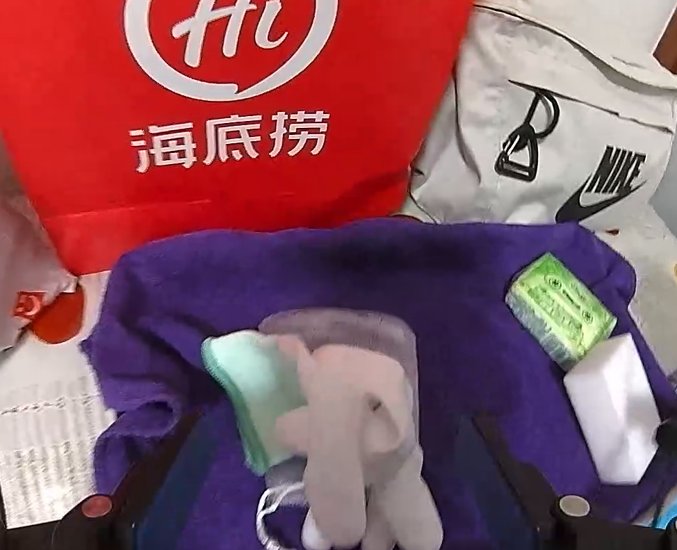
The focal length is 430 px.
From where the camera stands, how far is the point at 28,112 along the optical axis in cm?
14.1

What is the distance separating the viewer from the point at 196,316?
218 millimetres

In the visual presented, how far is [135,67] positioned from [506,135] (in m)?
0.222

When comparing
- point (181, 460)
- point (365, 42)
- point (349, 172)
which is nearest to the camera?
point (181, 460)

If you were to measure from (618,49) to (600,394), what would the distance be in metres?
0.291

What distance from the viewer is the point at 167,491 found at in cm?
7.6

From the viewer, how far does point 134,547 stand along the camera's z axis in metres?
0.059

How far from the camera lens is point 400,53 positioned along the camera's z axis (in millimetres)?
182

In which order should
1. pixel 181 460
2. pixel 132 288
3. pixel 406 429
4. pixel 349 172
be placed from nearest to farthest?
pixel 181 460 < pixel 406 429 < pixel 132 288 < pixel 349 172

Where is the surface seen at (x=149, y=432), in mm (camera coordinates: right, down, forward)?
(-76, 62, 150)

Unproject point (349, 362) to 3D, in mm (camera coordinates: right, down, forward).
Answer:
(4, 31, 149)

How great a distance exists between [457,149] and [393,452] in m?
0.205

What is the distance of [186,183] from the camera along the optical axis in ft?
0.675

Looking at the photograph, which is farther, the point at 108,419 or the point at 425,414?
the point at 425,414

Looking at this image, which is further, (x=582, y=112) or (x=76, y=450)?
(x=582, y=112)

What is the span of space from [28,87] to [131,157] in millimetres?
64

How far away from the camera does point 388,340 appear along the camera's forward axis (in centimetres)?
23.7

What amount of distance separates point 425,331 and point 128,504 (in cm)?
20.8

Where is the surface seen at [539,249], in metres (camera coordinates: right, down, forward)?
(0.146, -0.020, 0.288)

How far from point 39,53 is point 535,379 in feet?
1.038

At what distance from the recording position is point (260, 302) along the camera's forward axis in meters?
0.232

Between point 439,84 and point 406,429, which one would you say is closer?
point 406,429

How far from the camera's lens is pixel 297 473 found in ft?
0.580
